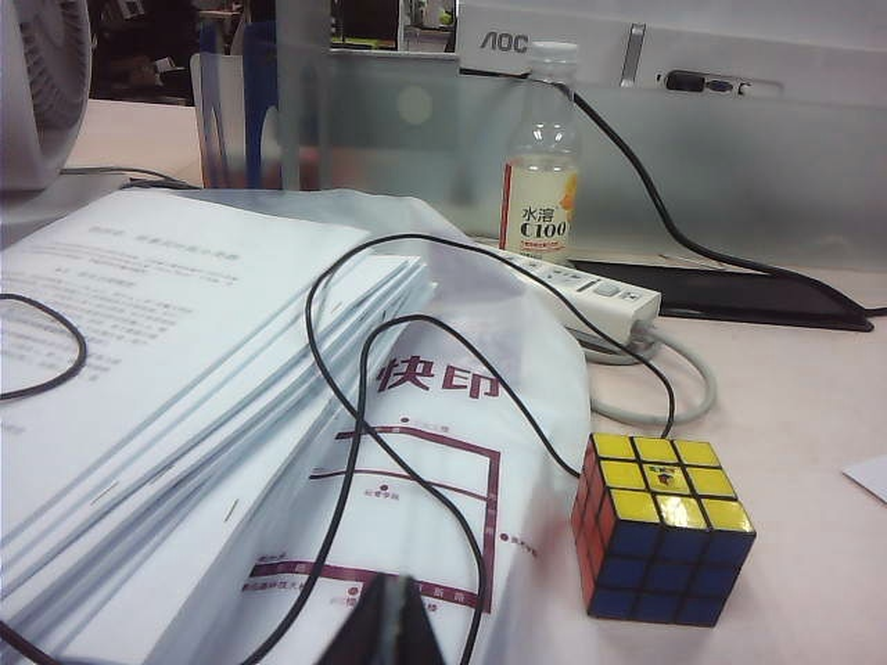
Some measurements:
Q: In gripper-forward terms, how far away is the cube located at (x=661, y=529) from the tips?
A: 0.117 m
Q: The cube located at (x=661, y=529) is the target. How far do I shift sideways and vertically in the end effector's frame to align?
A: 0.089 m to the right; 0.109 m down
